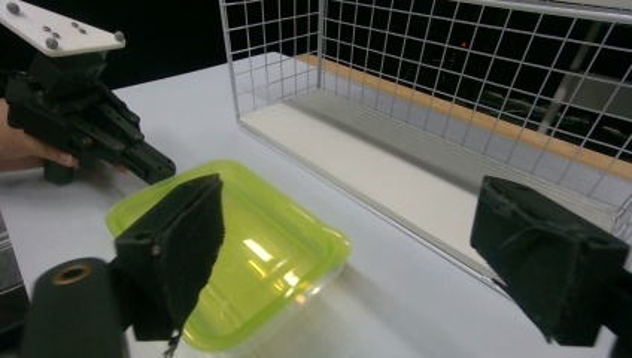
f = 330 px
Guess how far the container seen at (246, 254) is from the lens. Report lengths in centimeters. 27 centimetres.
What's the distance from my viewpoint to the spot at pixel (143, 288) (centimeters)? 6 centimetres.
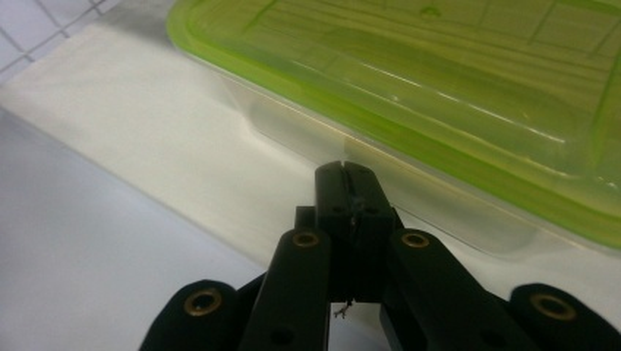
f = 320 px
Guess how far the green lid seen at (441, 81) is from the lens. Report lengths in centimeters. 16 centimetres.
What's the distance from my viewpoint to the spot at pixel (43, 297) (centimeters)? 12 centimetres.
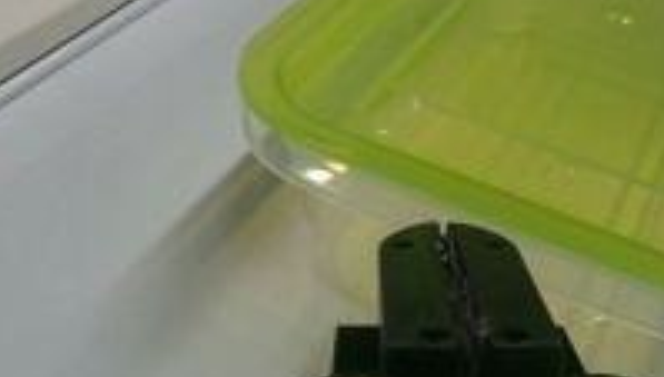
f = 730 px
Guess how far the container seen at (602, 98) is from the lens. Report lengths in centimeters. 21 centimetres.
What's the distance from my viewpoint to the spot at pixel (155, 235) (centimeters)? 17 centimetres.
